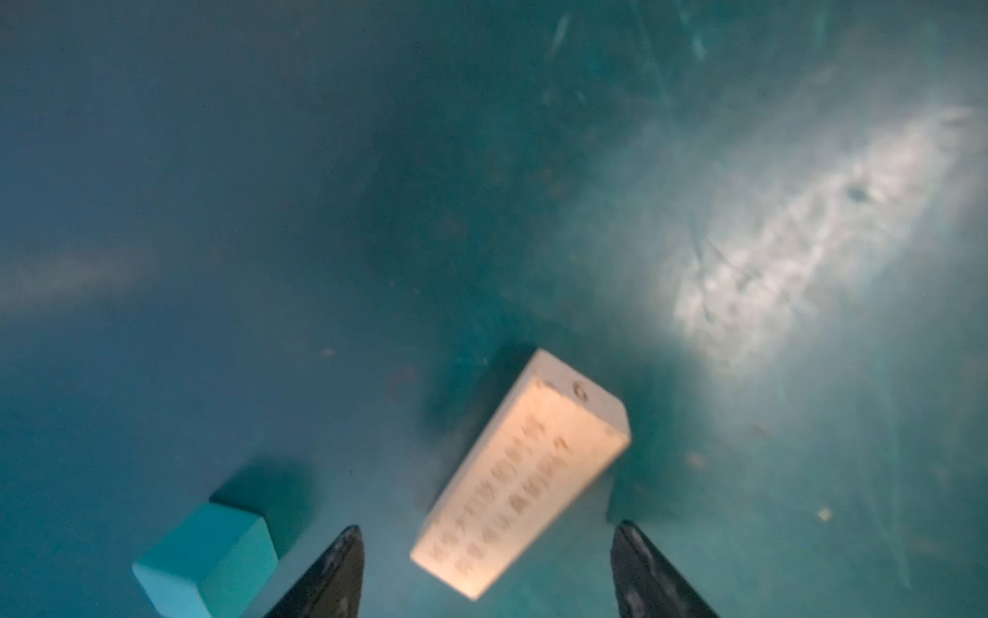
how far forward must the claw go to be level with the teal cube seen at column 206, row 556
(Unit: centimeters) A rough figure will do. 2
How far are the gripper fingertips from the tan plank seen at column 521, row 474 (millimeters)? 26
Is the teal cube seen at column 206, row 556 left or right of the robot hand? left
